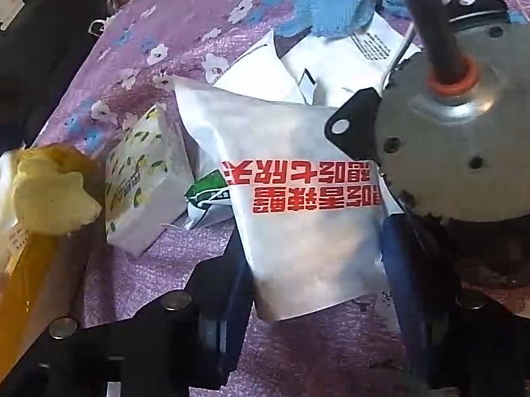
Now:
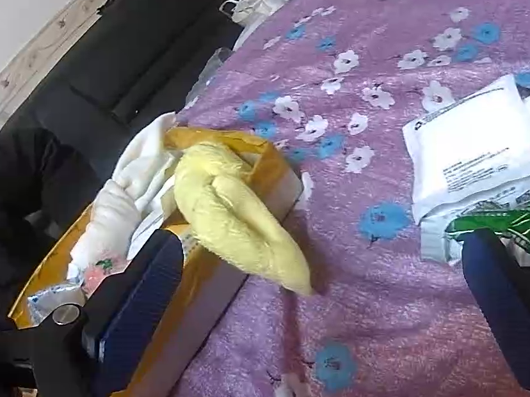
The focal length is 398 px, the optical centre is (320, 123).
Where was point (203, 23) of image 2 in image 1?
[76, 49]
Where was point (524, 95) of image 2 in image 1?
[287, 45]
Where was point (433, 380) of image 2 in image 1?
hidden
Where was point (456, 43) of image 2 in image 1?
[247, 13]
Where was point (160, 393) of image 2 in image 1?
hidden
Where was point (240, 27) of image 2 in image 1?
hidden
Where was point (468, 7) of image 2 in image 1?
out of view
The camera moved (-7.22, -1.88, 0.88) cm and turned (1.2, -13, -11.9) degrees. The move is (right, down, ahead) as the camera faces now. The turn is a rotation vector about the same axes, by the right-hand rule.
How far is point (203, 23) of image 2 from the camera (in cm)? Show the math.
Match in image 1: (76, 49)
Lens distortion: too large to triangulate
Depth by eye ≈ 121.0 cm
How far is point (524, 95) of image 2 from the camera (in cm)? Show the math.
Match in image 1: (287, 45)
Lens distortion: too large to triangulate
Depth by eye ≈ 19.6 cm
